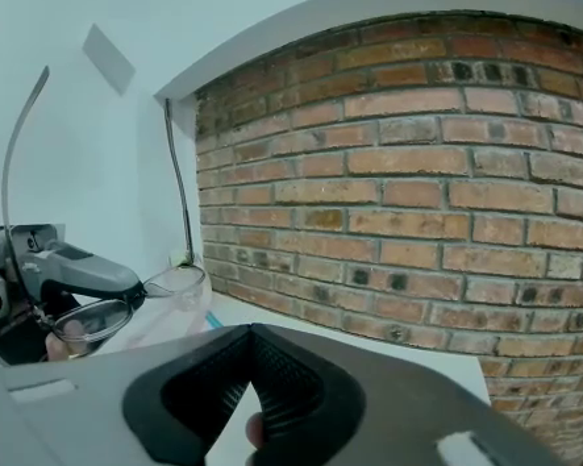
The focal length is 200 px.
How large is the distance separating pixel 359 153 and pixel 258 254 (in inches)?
14.15

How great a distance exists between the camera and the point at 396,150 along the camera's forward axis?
364 millimetres

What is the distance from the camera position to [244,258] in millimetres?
574

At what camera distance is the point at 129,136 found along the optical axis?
449 mm

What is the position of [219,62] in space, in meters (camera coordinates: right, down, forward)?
(-0.165, -0.432, 0.383)

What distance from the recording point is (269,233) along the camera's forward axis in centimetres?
52.2

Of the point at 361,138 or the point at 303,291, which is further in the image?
the point at 303,291

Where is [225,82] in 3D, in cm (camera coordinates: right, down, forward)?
(-18.9, -47.4, 50.6)

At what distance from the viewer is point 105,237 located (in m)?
0.441

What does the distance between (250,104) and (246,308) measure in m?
0.596

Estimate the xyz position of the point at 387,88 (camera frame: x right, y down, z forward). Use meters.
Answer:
(0.207, -0.290, 0.345)

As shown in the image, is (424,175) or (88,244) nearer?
(424,175)

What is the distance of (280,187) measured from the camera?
0.486 meters

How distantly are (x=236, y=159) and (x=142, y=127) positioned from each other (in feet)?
1.062

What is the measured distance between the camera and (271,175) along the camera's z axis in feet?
1.615

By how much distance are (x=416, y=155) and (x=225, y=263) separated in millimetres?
584

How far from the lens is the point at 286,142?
0.461 metres

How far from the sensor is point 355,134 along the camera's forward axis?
1.287ft

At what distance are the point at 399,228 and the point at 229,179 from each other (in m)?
0.458

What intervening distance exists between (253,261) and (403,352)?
44.1 cm

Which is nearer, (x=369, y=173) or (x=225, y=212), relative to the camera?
(x=369, y=173)
